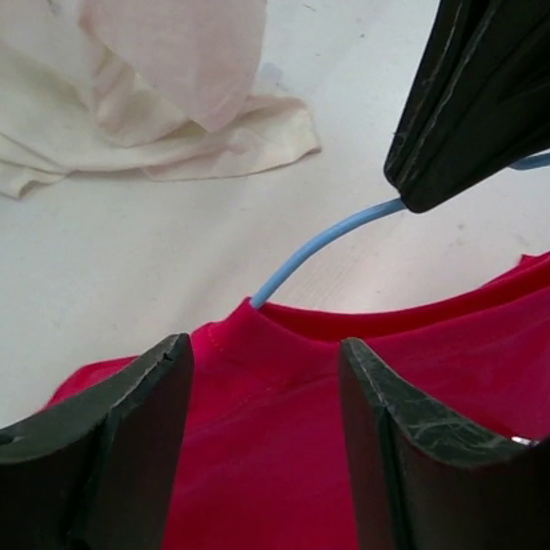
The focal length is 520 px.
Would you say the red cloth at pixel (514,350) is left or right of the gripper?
Right
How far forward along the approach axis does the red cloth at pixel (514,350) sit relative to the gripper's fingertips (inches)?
1.8 in
